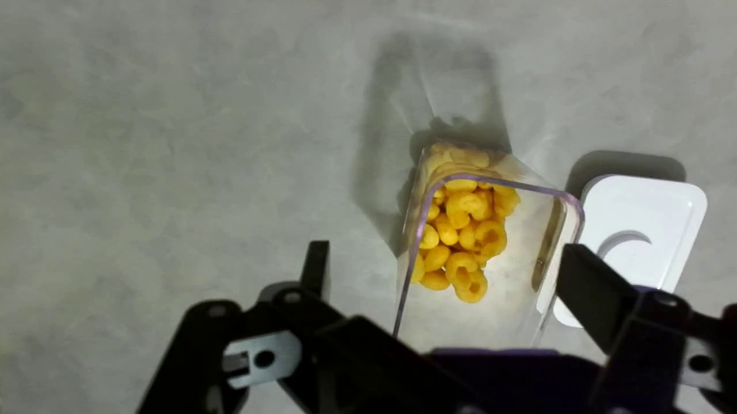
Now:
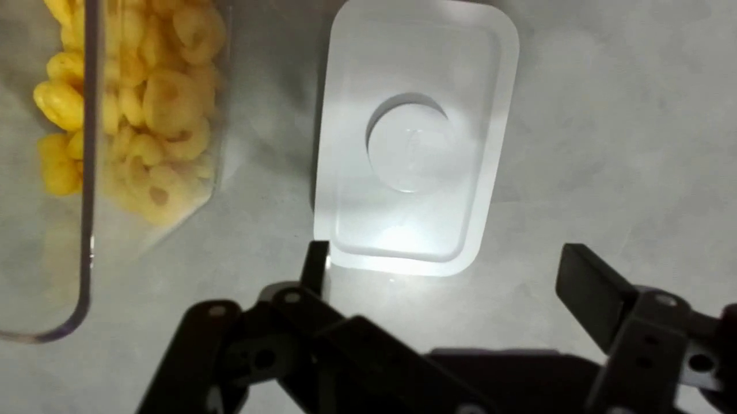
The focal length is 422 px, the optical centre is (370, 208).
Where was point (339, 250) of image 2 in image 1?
[562, 314]
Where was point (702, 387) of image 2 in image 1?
on the gripper
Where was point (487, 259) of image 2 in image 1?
hidden
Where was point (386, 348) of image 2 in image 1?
on the gripper
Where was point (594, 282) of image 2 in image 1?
on the gripper
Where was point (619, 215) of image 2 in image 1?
out of view
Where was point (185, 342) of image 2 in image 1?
on the gripper
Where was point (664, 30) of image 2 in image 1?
out of view
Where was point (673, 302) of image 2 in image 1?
on the gripper
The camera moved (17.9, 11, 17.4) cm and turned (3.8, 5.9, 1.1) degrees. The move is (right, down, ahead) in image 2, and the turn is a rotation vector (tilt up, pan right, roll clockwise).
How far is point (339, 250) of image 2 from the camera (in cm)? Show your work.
In image 1: (562, 314)
Lens distortion: small
Without the rotation = (562, 314) rotated by (-3.8, -5.9, -1.1) degrees = (517, 336)
Shift in x = 517 - 339 = 178 px
Pixels from centre = 517 - 370 = 147 px
Depth = (focal length * move right - pixels from centre * move ahead) / shift = (422 * 17.9 - 147 * 17.4) / 178 = (7553.8 - 2557.8) / 178 = 4996 / 178 = 28.1 cm
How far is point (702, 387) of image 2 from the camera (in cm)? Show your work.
In image 1: it moves with the camera, so can't triangulate
Estimated depth ~ 11.6 cm
